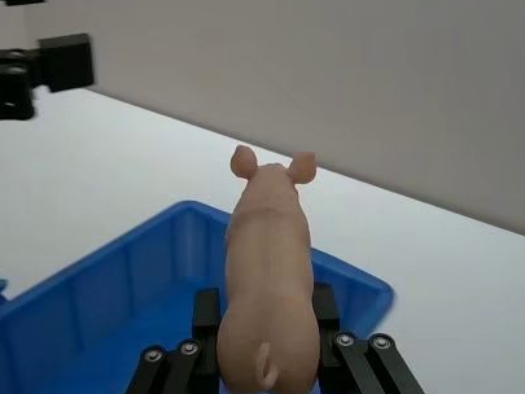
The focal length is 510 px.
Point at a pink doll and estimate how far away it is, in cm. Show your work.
Position in the image: (263, 268)
Opposite edges: (226, 272), (313, 278)
Size in the image = √((313 − 226)² + (278 − 272)²) = 87 px
True size ≈ 2.7 cm
Depth = focal length × true size / size in the image = 510 × 2.7 / 87 = 15.8 cm
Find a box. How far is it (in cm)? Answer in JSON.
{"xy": [70, 315], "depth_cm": 32.8}
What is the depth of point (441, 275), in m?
0.452
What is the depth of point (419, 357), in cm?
36.9
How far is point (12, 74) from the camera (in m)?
0.168
